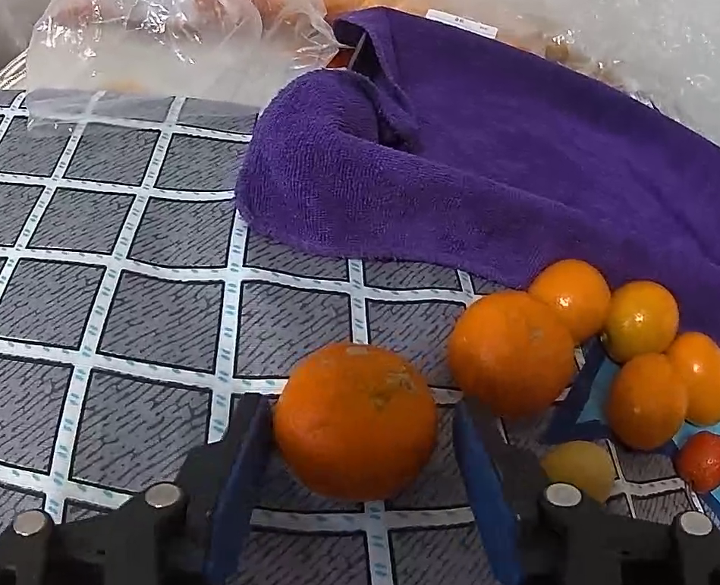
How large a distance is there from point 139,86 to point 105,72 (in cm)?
2.3

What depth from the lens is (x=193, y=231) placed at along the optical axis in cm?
15.8

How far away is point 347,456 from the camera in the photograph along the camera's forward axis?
0.10 metres

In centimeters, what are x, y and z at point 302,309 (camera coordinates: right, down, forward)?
(-1.8, 0.5, 14.7)

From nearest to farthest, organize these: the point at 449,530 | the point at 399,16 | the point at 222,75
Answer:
the point at 449,530
the point at 222,75
the point at 399,16

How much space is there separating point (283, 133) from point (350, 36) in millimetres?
149

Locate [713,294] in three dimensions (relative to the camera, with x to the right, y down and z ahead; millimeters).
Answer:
(158, 2, 165)

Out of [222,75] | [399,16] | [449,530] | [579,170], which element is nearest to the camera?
[449,530]

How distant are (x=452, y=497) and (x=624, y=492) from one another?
60 mm

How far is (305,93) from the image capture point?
15.6cm

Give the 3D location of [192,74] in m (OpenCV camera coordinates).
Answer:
(-0.087, -0.113, 0.213)

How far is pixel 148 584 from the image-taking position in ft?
0.17

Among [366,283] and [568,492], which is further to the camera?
[366,283]

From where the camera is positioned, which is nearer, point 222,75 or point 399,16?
point 222,75

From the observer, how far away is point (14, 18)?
0.30 m

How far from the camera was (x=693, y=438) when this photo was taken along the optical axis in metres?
0.13

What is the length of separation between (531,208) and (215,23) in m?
0.20

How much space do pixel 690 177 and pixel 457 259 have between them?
27.4cm

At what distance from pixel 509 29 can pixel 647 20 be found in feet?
0.52

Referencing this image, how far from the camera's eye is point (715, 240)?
0.25 m

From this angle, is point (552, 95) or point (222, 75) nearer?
point (222, 75)

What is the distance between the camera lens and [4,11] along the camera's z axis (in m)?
0.28

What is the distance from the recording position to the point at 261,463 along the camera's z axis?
0.10m
